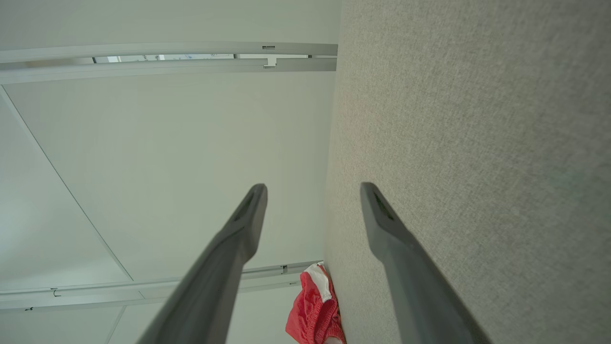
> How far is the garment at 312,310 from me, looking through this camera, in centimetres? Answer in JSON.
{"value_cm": 51.6}
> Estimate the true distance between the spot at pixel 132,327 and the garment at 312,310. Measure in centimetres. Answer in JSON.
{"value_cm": 99.1}
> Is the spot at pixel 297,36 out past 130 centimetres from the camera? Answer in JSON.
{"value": false}
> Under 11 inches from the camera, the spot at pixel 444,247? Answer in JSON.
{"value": true}
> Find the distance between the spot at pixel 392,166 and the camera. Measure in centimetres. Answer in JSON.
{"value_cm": 22.7}
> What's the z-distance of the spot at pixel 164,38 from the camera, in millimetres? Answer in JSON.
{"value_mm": 630}
